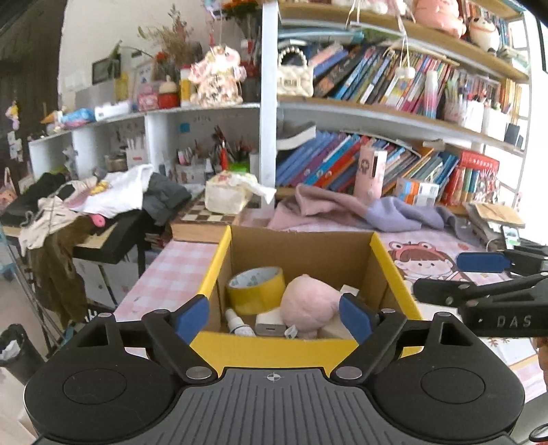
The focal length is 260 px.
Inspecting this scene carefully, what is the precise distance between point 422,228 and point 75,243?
97.3 cm

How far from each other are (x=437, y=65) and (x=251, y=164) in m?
0.702

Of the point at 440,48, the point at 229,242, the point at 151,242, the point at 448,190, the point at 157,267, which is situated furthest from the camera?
the point at 151,242

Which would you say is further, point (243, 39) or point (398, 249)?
point (243, 39)

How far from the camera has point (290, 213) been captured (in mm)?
638

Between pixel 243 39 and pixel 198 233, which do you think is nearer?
pixel 198 233

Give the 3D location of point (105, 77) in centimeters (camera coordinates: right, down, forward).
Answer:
(-75.9, -71.2, 78.8)

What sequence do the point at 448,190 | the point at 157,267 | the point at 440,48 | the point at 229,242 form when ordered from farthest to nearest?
the point at 448,190 > the point at 440,48 > the point at 157,267 > the point at 229,242

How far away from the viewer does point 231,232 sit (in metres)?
0.396

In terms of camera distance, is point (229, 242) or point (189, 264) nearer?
point (229, 242)

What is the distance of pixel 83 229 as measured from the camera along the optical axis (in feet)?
1.786

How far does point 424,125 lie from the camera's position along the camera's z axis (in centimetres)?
67.4

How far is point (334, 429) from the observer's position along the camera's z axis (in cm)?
4.1

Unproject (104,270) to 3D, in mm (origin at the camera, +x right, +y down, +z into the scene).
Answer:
(-830, 165, 1040)

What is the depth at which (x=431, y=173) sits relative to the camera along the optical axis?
0.727 metres

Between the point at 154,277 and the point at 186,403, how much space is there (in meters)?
0.458

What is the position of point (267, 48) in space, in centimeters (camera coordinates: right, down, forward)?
(-2.0, -48.7, 53.3)

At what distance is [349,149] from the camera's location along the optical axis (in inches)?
28.64

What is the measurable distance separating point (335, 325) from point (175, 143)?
90.6 cm

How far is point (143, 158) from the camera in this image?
2.599 feet

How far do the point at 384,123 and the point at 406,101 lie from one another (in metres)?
0.167

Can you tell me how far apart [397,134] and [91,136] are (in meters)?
1.240

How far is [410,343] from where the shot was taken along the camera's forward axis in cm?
8.2
